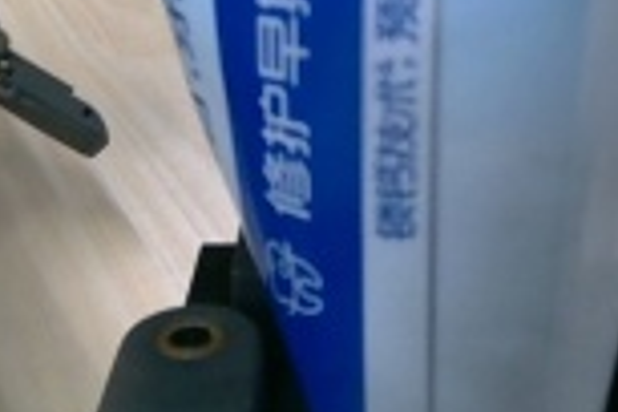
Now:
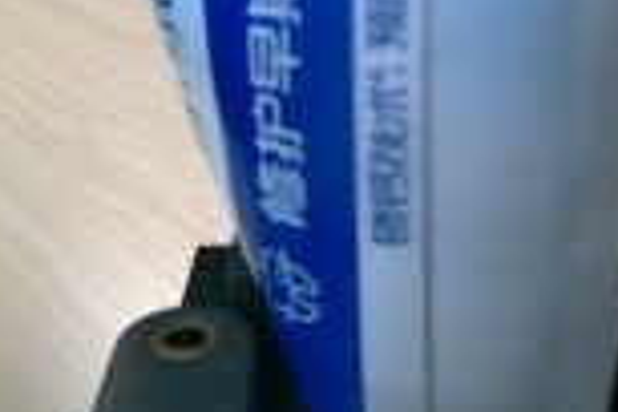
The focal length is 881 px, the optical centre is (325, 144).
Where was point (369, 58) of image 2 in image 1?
moved
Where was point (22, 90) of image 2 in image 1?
out of view
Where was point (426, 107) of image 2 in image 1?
moved
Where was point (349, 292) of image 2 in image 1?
on the gripper
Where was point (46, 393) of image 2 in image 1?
hidden
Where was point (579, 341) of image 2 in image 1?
on the gripper
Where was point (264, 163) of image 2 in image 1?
on the gripper
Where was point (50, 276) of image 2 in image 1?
out of view
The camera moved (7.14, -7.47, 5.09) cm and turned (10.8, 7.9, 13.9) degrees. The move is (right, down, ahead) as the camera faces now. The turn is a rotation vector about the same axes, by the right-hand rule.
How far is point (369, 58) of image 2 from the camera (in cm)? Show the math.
Match in image 1: it moved, so can't triangulate
Depth by eye ≈ 5.4 cm
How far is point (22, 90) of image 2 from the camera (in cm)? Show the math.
Match in image 1: out of view, so can't triangulate
Depth by eye ≈ 42.7 cm
